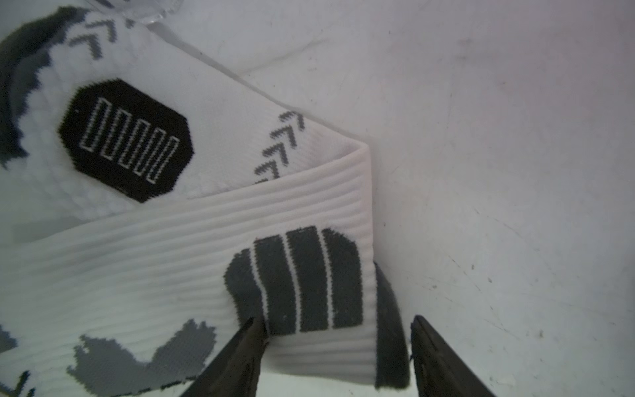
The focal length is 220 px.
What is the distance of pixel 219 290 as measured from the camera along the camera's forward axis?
10.0 centimetres

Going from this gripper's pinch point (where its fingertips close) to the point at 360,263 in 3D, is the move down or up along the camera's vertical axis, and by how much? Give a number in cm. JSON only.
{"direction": "up", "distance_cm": 2.3}

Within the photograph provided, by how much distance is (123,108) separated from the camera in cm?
9.9

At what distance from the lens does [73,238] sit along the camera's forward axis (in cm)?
9.7

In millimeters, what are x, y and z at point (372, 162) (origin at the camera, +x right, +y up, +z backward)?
(21, 17, -108)

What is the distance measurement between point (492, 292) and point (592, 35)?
12.4 centimetres

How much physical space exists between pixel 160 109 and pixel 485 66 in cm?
15.2

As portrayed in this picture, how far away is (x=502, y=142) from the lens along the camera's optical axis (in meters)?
0.107

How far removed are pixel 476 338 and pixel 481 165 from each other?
0.079 meters

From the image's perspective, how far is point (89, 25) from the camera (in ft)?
0.314

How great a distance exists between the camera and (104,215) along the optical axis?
0.332 feet

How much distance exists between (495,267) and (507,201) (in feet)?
0.099

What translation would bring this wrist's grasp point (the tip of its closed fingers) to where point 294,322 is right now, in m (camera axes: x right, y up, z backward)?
(-0.015, -0.002, -0.005)

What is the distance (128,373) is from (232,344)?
6.6cm

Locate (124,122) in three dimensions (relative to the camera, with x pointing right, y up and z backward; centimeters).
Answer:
(-9.1, 3.2, -10.0)

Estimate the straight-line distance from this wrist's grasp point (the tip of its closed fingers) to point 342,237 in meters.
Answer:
0.035

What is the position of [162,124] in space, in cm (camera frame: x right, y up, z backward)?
(-7.4, 3.1, -10.0)

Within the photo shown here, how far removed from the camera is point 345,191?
0.102 meters

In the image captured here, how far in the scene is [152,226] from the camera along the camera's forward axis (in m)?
0.099

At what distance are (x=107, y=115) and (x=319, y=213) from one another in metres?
0.103

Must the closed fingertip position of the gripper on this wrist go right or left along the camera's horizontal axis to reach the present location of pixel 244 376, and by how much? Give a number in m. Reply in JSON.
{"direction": "left", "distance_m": 0.031}

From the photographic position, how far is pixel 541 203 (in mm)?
107
